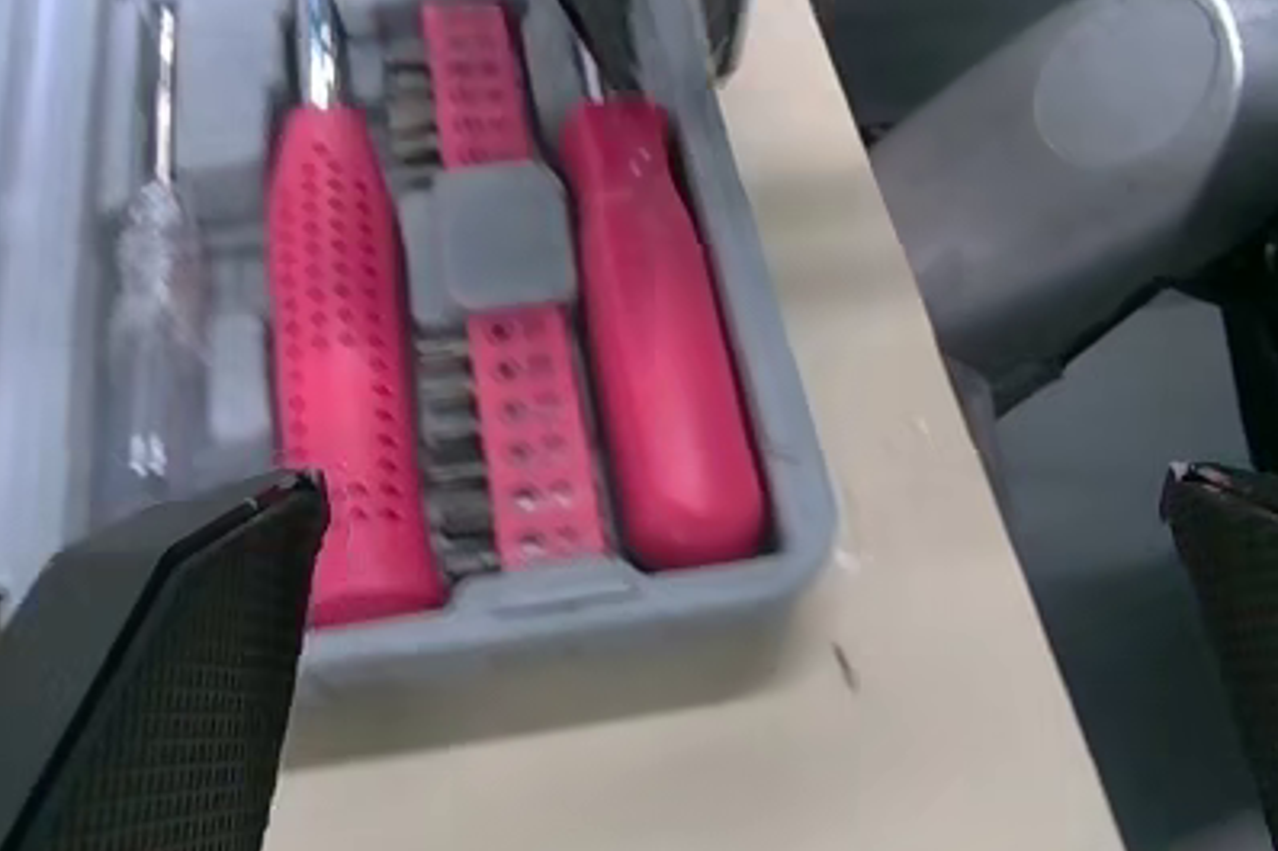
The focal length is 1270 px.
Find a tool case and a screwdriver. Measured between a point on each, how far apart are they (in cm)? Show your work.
Tool case: pixel (36, 75), depth ≈ 23.6 cm
Screwdriver: pixel (158, 261), depth ≈ 21.8 cm
Gap in the image plane ≈ 4.8 cm
Depth gap = 23.6 - 21.8 = 1.8 cm
Straight-line distance = sqrt(gap in the image plane^2 + depth gap^2) = sqrt(4.8^2 + 1.8^2) = 5.1 cm
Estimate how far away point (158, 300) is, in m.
0.214
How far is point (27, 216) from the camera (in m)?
0.217
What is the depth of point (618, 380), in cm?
20.6
